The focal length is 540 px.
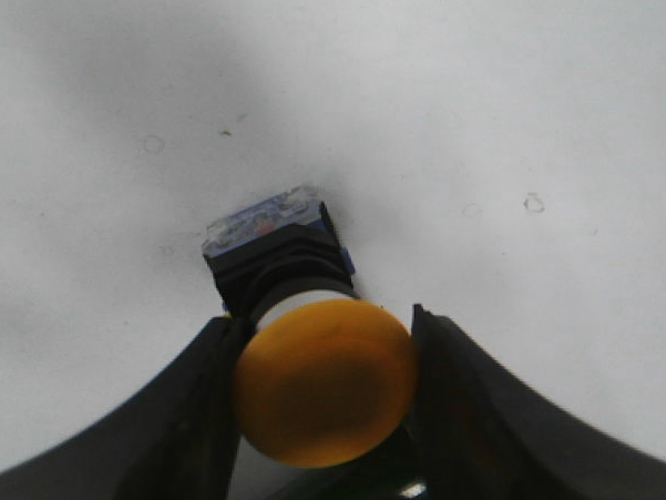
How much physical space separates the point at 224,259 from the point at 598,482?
102mm

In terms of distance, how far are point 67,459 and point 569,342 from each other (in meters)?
0.200

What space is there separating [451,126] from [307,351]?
101 millimetres

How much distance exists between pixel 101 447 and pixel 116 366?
4.49 inches

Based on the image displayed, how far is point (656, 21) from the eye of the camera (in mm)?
177

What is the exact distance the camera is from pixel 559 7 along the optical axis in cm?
16.7

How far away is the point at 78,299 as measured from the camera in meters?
0.165

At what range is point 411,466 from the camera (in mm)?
133

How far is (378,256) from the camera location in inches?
7.32

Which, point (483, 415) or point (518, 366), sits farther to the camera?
point (518, 366)

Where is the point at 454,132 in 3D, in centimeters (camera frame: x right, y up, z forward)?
(3.9, 3.8, 17.5)

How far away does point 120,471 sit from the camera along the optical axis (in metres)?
0.064

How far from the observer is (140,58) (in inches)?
5.68

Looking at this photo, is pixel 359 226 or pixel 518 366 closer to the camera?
pixel 359 226

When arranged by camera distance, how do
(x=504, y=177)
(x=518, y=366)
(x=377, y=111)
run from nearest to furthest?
1. (x=377, y=111)
2. (x=504, y=177)
3. (x=518, y=366)

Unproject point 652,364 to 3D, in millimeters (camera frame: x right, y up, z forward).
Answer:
(137, -49, 239)

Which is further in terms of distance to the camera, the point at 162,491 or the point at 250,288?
the point at 250,288

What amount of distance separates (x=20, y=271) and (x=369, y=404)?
112mm

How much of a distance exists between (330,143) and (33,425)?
0.132 meters

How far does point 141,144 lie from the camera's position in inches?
6.01

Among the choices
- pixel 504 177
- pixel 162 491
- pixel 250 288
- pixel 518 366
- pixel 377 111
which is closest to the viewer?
pixel 162 491

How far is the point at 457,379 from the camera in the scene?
9.7 cm

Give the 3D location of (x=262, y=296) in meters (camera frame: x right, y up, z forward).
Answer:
(-0.018, -0.012, 0.137)
